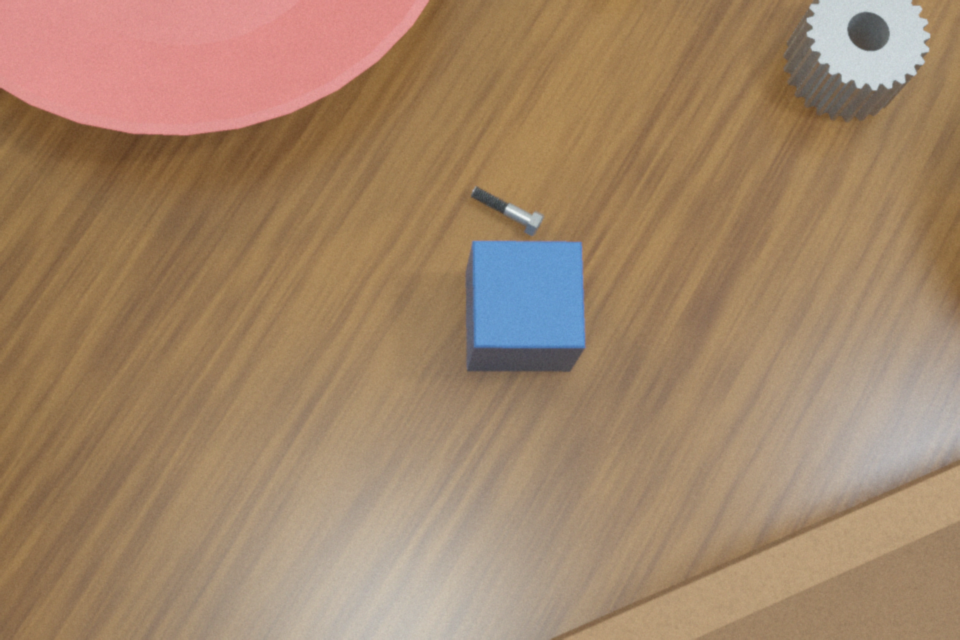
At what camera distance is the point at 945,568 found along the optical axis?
0.375 m

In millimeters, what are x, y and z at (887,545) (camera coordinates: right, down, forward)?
(87, 48, 302)

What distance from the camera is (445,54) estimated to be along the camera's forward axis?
40.5 cm

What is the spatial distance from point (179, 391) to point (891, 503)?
0.603 ft

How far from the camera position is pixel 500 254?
361 millimetres

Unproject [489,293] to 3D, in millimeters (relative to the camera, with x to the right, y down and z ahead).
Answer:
(2, -7, 358)

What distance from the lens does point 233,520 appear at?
1.203 feet

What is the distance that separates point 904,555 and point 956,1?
0.168 m

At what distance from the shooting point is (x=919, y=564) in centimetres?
37.5

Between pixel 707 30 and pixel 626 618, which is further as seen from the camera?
pixel 707 30

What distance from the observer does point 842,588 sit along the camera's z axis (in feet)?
1.218

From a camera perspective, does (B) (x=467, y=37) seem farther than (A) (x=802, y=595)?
Yes

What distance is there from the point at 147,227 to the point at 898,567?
0.222 m

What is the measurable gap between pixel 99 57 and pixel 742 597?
0.738 feet

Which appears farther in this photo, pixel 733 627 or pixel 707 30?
pixel 707 30

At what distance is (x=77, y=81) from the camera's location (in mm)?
376

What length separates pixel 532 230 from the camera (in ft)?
1.274
